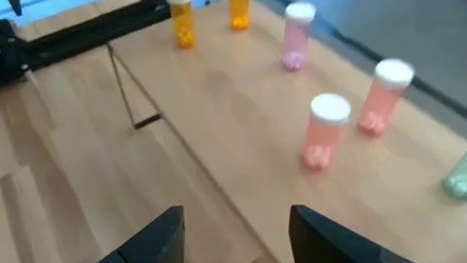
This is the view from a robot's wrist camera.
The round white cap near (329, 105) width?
2.7 cm.
